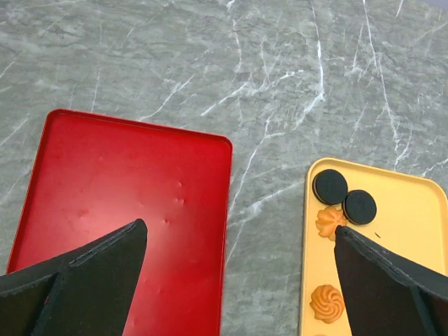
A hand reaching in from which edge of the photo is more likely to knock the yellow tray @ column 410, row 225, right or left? right
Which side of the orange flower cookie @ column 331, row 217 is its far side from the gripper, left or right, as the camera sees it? right
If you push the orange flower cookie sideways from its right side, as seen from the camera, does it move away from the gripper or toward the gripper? toward the gripper
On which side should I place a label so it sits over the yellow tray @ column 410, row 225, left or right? right
